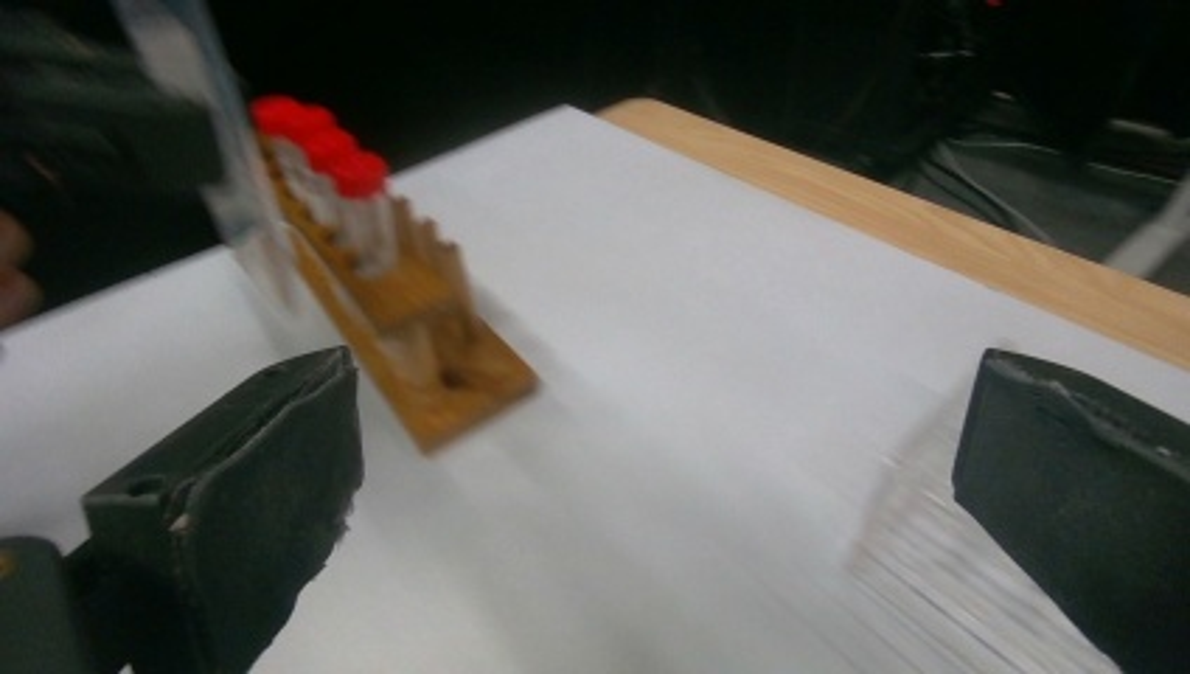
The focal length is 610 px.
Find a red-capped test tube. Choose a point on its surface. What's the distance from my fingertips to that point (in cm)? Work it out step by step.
Where the fingertips would meet: at (642, 371), depth: about 11.2 cm
Red-capped test tube: at (360, 167), depth: about 23.9 cm
Forward = object depth - fingertip depth = 23.9 - 11.2 = 12.7 cm
Right of the fingertips: about -10.0 cm
Down from the fingertips: about -7.3 cm
Distance = sqrt(forward^2 + right^2 + down^2) = sqrt(12.7^2 + (-10.0)^2 + (-7.3)^2) = 17.7 cm
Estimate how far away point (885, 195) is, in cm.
46.8
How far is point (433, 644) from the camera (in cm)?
23.1
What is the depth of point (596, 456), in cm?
28.8
